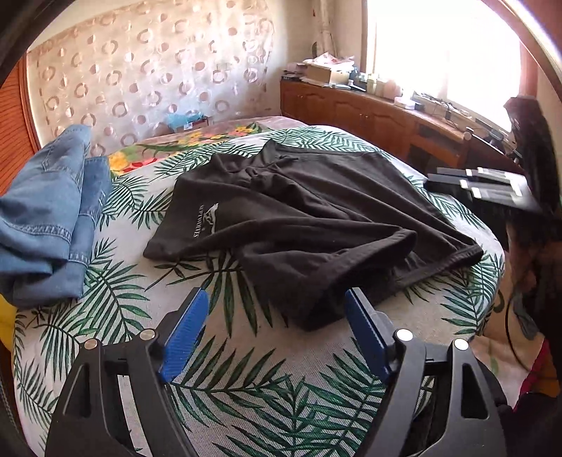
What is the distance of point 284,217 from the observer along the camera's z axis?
0.180m

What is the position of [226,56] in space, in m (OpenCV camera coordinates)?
(-0.436, -1.601, 1.382)

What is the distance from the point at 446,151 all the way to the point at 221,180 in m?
1.249

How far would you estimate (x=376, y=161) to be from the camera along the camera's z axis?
0.314 m

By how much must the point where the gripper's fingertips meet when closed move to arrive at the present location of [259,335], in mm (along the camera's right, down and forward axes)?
(-11, 33, 10)

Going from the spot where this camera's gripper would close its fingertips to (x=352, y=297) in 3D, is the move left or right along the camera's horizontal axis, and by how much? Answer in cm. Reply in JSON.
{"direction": "right", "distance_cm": 3.6}

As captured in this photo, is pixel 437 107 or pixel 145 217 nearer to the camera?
pixel 145 217

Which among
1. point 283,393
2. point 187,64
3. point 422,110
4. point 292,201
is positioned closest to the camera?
point 283,393

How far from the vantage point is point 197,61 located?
1.327 meters

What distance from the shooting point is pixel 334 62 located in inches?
54.32

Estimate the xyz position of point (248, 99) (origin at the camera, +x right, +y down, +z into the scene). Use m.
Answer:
(-0.262, -1.304, 1.744)

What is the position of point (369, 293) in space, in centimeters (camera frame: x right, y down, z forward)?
(7.2, 4.2, 15.2)

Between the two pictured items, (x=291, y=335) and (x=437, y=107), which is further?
(x=437, y=107)

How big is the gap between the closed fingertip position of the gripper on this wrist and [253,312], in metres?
0.035

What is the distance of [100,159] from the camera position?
0.265 m

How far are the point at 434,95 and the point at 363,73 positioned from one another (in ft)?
2.112

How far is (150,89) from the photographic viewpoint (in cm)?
129.4

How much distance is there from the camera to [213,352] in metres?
0.131

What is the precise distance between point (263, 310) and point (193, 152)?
323 mm

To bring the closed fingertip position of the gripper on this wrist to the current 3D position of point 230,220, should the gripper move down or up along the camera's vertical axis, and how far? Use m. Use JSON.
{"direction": "up", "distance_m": 0.051}

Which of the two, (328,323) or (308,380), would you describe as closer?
(308,380)

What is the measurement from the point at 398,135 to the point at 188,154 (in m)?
1.267

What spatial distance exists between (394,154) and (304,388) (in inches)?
56.22

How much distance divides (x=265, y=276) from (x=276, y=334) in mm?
42

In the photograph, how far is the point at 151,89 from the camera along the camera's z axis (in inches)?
51.20

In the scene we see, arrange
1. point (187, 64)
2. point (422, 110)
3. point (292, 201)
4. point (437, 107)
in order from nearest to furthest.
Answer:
point (292, 201) < point (437, 107) < point (422, 110) < point (187, 64)

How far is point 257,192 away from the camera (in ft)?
0.745
